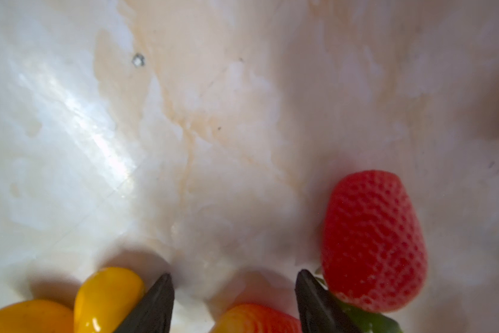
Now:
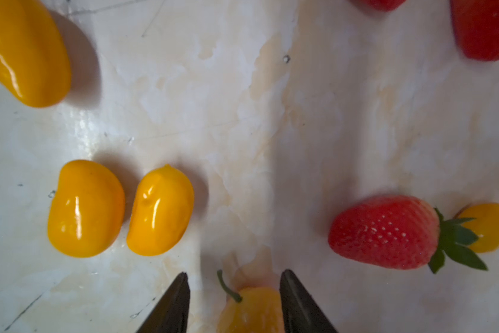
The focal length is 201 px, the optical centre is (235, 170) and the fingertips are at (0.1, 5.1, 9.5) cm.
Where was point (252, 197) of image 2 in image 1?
[205, 238]
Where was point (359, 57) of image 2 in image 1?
out of view
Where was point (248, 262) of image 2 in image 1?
[229, 294]
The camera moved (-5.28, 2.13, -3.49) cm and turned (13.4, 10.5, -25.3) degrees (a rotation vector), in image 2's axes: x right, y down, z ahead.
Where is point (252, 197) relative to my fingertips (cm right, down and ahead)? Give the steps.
Same point in image 1: (205, 238)
Lens distortion: small
Without the rotation = (205, 238) rotated by (-13.4, -10.5, 25.3) degrees = (118, 268)
Parallax in x = 118 - 252 = -134 px
Pixels from centre = 118 - 235 = -117 px
Depth = (focal length * move right - pixels from centre * move ahead) / parallax = (201 * (-5.28) - (-117) * (-3.49)) / (-134) = (-1061.28 - 408.33) / (-134) = -1469.61 / (-134) = 11.0 cm
Right of the camera = (x - centre x) * depth / focal length = (252 - 235) * 11.0 / 201 = 0.9 cm
Down from the camera = (y - centre y) * depth / focal length = (197 - 170) * 11.0 / 201 = 1.5 cm
From the fingertips = (right, down, depth) - fingertips = (0.9, 1.5, 11.0) - (0.1, 5.1, 9.5) = (0.8, -3.6, 1.5) cm
Between the fingers? no
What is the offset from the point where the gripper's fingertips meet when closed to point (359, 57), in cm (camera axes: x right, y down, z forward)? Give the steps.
Same point in image 1: out of view, so can't triangulate
Depth ≈ 10.6 cm
Right of the camera ≈ 6.6 cm
Down from the camera ≈ -5.5 cm
From the fingertips = (right, down, depth) - fingertips = (6.6, -5.5, 10.6) - (0.1, 5.1, 9.5) = (6.5, -10.6, 1.1) cm
Between the fingers? no
